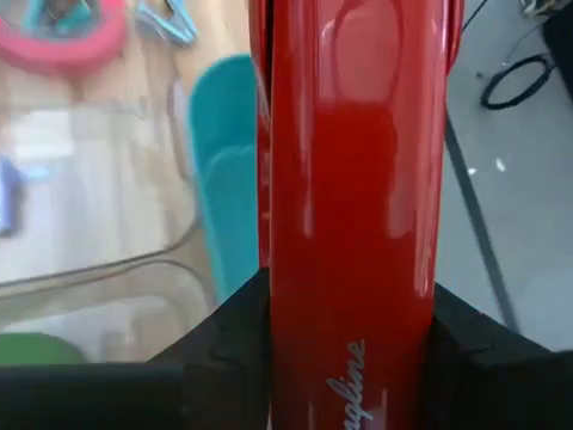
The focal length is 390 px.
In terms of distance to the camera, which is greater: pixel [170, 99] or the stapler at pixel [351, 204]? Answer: pixel [170, 99]
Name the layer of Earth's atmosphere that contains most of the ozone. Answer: The stratosphere
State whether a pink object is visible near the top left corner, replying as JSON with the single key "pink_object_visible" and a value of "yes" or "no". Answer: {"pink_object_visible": "yes"}
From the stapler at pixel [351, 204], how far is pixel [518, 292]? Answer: 169.3 centimetres
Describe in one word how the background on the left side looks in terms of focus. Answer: Blurry
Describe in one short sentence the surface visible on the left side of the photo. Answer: It is a light wood-toned surface, seen out of focus.
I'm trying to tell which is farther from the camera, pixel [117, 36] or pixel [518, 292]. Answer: pixel [518, 292]
